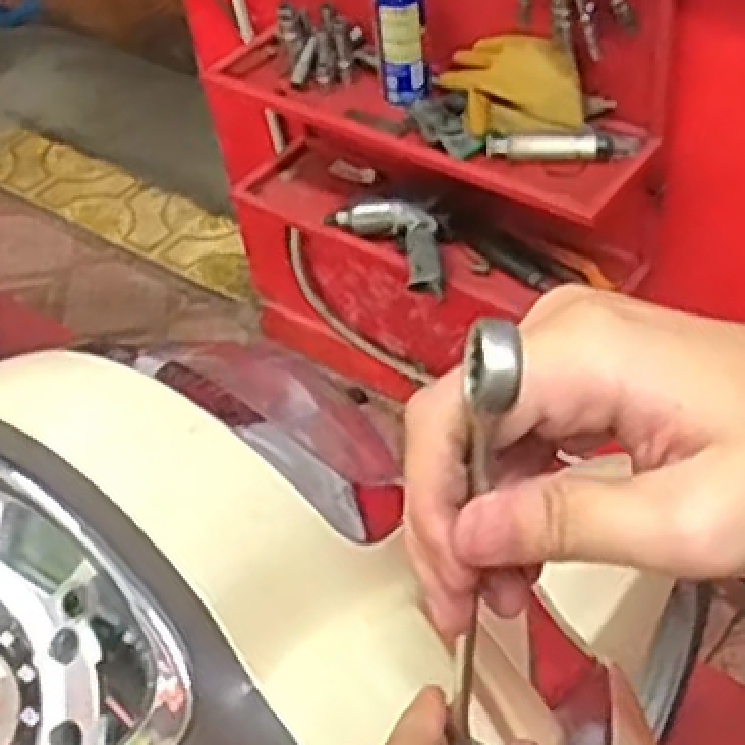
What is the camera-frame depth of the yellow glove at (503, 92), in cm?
134.5
